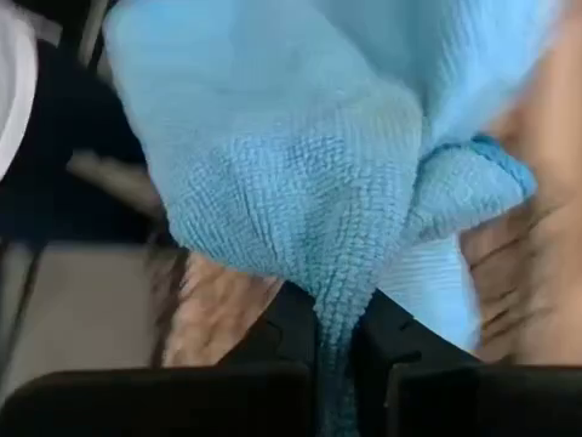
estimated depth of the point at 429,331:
7 centimetres
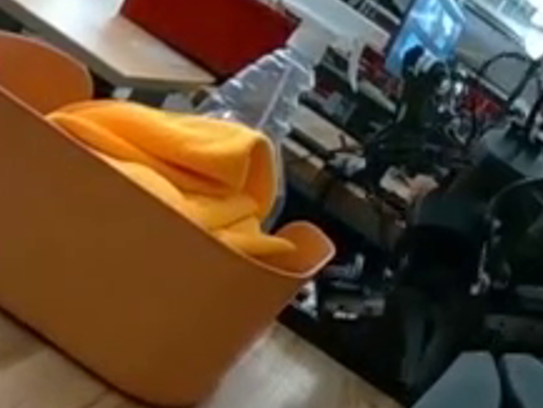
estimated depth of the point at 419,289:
58 centimetres
